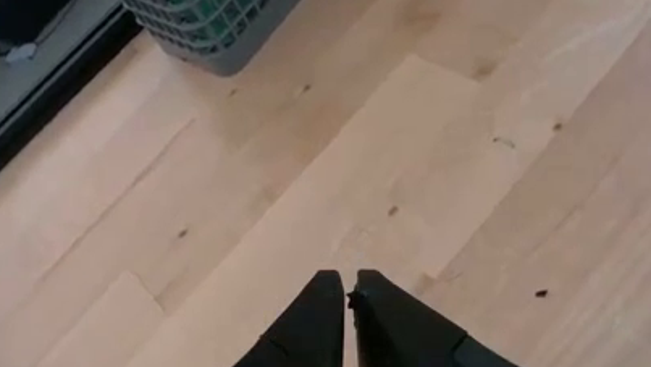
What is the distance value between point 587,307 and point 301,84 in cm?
19.3

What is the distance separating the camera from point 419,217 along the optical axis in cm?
24.9

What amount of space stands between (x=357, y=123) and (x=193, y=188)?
0.338 ft

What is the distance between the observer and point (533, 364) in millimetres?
202

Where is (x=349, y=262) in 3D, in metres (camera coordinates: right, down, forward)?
(0.011, 0.038, 0.248)

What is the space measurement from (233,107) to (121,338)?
0.495 feet

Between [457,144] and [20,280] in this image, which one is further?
[20,280]

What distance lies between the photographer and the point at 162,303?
0.887 feet

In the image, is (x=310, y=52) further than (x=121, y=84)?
No

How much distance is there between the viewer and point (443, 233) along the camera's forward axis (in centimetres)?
24.1

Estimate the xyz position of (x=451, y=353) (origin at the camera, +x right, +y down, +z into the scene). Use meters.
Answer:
(0.016, 0.022, 0.069)

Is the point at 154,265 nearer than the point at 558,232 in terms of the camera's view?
No

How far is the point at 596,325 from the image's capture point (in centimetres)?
20.2

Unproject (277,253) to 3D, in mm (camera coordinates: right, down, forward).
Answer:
(-25, 35, 264)

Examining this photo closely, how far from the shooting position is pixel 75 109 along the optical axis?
0.384 meters

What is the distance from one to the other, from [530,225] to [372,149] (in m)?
0.087

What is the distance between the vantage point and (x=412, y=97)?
0.286 metres

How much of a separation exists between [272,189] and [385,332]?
21.1 cm

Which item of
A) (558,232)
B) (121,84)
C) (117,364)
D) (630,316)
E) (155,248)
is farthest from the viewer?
(121,84)

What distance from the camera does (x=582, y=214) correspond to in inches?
8.90

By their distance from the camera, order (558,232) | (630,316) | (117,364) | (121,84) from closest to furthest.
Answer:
(630,316), (558,232), (117,364), (121,84)

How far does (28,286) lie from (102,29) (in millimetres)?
200

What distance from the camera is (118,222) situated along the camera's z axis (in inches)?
12.20
